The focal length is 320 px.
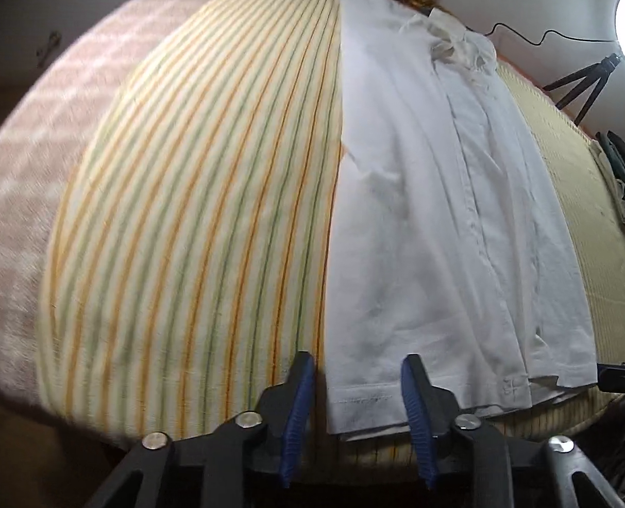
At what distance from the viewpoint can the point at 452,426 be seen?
0.066 m

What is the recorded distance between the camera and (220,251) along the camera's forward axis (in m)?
0.135

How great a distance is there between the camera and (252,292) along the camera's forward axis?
13.2 cm

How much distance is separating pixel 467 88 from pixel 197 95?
0.254 metres

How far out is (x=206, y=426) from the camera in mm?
104

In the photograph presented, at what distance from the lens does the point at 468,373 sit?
5.25 inches

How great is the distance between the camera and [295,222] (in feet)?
0.499

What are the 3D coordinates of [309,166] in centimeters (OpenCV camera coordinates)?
(-0.2, -4.8, 16.9)

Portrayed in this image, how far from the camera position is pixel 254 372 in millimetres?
118

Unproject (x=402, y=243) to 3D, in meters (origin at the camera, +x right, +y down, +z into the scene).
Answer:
(0.045, -0.006, 0.154)

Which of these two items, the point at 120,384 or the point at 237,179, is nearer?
the point at 120,384

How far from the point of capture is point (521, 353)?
5.81 inches

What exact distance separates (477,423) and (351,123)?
0.166 m

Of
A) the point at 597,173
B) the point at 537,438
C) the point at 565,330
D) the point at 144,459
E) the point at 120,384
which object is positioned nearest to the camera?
the point at 144,459

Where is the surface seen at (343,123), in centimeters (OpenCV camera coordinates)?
(1.6, -7.7, 17.6)

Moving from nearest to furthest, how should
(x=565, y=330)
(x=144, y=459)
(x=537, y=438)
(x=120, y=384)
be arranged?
1. (x=144, y=459)
2. (x=120, y=384)
3. (x=537, y=438)
4. (x=565, y=330)

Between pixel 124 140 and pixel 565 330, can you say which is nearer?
pixel 124 140

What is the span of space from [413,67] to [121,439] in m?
0.328

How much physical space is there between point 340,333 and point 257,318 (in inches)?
1.37

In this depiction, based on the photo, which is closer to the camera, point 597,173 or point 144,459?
point 144,459

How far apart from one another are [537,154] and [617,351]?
232 millimetres

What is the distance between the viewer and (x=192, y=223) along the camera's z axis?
13.7cm

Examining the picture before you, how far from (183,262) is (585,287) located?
12.77 inches
